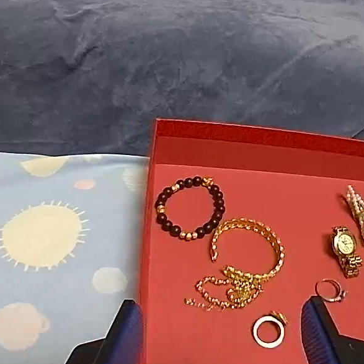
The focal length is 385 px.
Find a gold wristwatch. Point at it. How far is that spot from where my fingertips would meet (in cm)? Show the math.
Where the fingertips would meet: at (223, 314), depth ≈ 13.1 cm
Gold wristwatch: at (345, 250), depth ≈ 29.9 cm
Forward = object depth - fingertip depth = 29.9 - 13.1 = 16.8 cm
Right of the fingertips ≈ 9.8 cm
Down from the fingertips ≈ -0.5 cm
Distance = sqrt(forward^2 + right^2 + down^2) = sqrt(16.8^2 + 9.8^2 + (-0.5)^2) = 19.5 cm
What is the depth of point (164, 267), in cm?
27.3
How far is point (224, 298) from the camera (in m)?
0.27
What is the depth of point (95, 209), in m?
0.30
